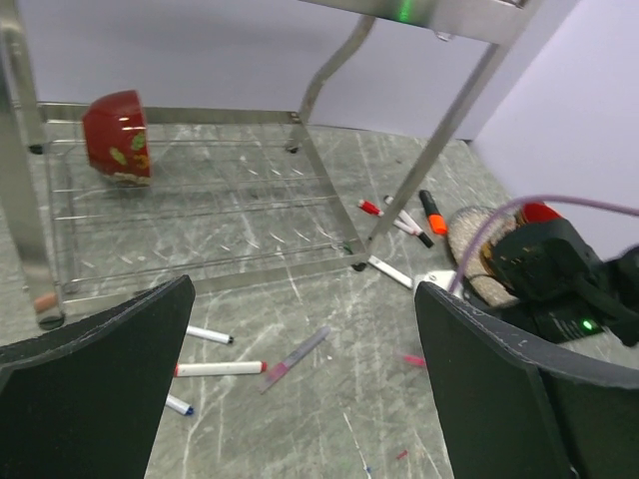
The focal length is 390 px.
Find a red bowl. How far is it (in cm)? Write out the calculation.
Pixel: (114, 124)
Opposite edges: (110, 93), (122, 183)
Size in the image = √((122 − 110)² + (183 − 93)²) = 91 px
Real size ≈ 10.2 cm
Depth = focal length × real size ÷ size in the image = 390 × 10.2 ÷ 91 = 43.7 cm
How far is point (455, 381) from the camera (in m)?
0.106
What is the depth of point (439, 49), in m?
0.753
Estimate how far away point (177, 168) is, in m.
0.585
